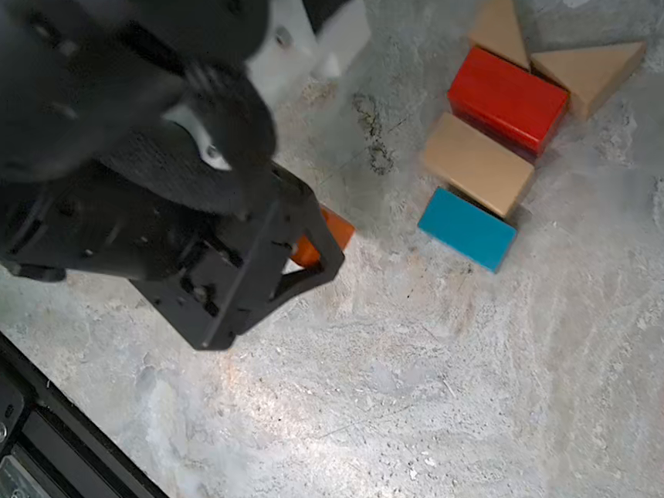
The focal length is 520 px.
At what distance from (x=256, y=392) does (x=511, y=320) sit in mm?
168

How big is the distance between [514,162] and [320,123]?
0.14 meters

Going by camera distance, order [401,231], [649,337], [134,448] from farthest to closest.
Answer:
[134,448] → [401,231] → [649,337]

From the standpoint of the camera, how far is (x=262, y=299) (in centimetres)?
23.4

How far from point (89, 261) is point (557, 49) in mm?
280

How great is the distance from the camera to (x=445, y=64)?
0.34m

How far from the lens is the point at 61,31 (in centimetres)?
9.9

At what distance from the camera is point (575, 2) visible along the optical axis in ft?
1.03

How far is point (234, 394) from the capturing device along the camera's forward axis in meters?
0.35

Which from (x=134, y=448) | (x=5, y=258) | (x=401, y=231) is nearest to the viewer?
(x=5, y=258)

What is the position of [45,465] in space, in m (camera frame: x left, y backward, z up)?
(0.215, -0.397, -0.154)

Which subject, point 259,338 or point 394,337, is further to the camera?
point 259,338

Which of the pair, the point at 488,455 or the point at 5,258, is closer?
the point at 5,258

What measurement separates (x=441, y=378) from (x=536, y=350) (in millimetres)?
57

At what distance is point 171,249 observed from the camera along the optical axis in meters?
0.21

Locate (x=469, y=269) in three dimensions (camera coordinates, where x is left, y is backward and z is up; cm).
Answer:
(-8.4, -31.0, -1.2)

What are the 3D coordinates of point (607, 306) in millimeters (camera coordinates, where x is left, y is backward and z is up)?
(-155, -281, -31)

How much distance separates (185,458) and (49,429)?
0.396 ft

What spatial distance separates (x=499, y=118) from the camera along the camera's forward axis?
0.955ft

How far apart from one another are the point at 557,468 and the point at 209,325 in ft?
0.67

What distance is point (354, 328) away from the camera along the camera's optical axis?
1.073 feet

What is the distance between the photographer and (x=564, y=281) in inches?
11.47

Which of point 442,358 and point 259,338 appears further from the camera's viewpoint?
point 259,338
